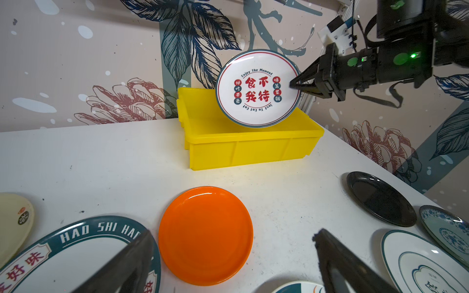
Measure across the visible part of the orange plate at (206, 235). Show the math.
Physical span ≈ 15.0 cm
Edges: (158, 231), (253, 241)
Apparent span = sqrt((253 - 158)^2 + (241 - 231)^2) = 96 px
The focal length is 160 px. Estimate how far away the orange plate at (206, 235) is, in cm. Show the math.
Depth = focal length * physical span / apparent span = 160 * 15.0 / 96 = 25.0 cm
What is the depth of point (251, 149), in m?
0.397
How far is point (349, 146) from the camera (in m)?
0.613
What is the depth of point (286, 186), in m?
0.399
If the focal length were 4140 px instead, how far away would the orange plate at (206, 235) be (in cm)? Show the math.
Depth = focal length * physical span / apparent span = 4140 * 15.0 / 96 = 646.9 cm
